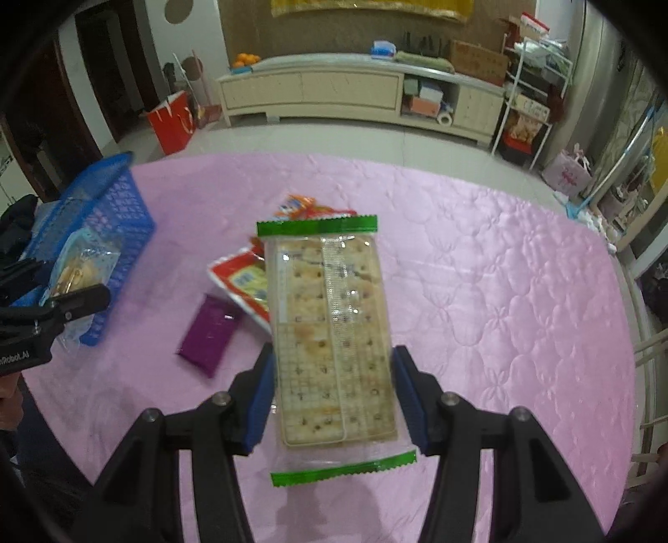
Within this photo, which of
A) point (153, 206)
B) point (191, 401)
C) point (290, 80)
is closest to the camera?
point (191, 401)

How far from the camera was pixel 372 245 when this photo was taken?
12.4cm

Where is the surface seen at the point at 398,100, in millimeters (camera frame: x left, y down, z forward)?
(-350, -1008, 1108)

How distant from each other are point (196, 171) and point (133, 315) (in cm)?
27.8

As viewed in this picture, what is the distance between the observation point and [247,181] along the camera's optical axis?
350mm

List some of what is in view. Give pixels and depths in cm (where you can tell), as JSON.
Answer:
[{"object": "clear cracker packet", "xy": [330, 318]}, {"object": "long low cabinet", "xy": [355, 92], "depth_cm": 111.6}, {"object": "blue bag", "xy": [79, 259]}, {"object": "basket", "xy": [105, 167]}, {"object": "purple packet", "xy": [209, 330], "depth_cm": 22.5}]

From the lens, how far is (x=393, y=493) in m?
0.15

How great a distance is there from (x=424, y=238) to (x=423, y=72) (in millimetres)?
1269

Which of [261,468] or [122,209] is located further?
[122,209]

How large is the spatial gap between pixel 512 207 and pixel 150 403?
0.54 metres

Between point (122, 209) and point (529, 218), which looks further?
point (529, 218)

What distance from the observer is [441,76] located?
35.63 inches

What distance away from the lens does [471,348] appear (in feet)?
0.70

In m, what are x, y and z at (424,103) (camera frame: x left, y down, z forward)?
(-0.498, -0.999, 1.090)

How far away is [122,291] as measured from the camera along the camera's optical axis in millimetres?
257

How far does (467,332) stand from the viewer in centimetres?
22.2

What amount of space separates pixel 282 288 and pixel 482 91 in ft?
5.03

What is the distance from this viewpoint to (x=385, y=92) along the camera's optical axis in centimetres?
108.1
